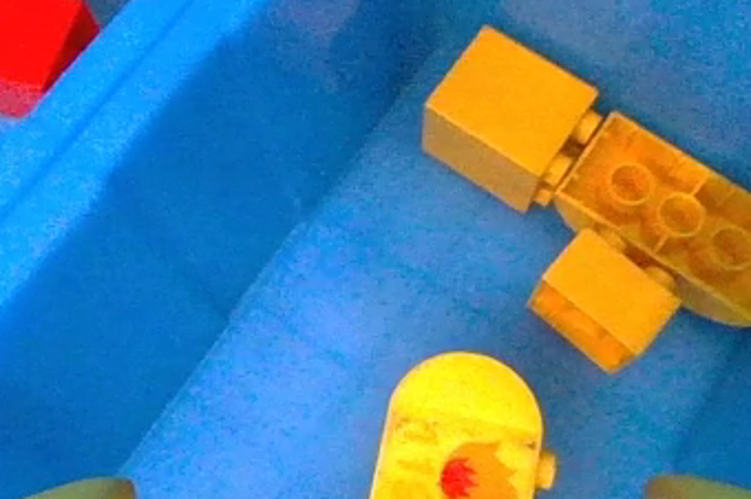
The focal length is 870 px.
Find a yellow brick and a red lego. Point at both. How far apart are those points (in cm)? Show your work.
Yellow brick: pixel (502, 115), depth ~ 24.1 cm
Red lego: pixel (7, 43), depth ~ 25.4 cm
Offset across the image ~ 14.6 cm
Depth offset = 25.4 - 24.1 = 1.3 cm
Total distance = sqrt(offset across the image**2 + depth offset**2) = sqrt(14.6**2 + 1.3**2) = 14.7 cm
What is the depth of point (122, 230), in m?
0.169
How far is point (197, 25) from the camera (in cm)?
16.5
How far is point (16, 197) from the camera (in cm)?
15.4
